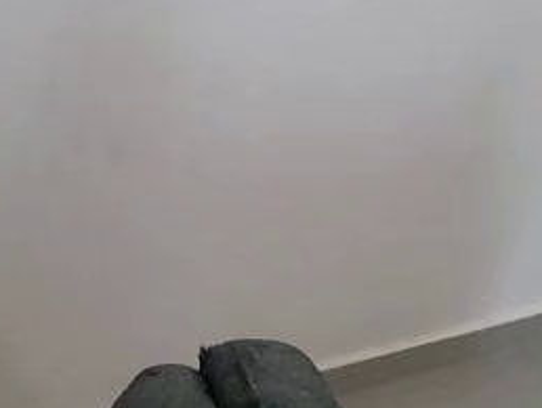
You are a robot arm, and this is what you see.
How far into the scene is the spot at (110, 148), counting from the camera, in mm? It's about 955 mm away.
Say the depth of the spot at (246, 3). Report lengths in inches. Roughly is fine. Estimated at 38 in.
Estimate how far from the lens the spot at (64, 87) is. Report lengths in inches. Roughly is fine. It's roughly 35 in from the lens.
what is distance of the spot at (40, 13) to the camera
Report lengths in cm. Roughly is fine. About 85 cm.
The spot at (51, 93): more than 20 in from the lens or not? yep
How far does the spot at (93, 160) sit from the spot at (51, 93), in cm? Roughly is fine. It's about 10 cm.
